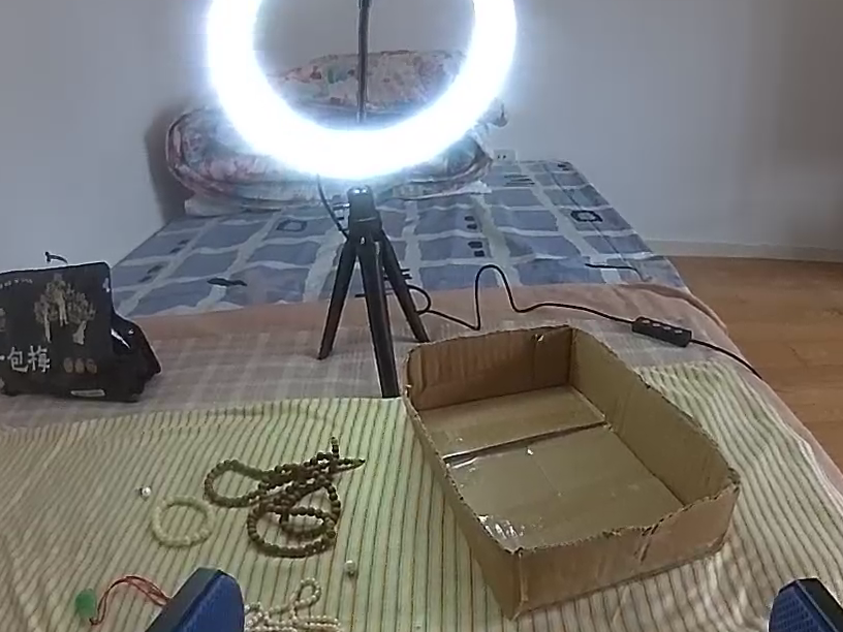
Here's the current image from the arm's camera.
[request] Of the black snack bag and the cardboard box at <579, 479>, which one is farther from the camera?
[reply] the black snack bag
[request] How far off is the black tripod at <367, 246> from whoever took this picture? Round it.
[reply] 0.59 meters
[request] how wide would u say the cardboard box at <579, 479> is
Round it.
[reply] 0.18 meters
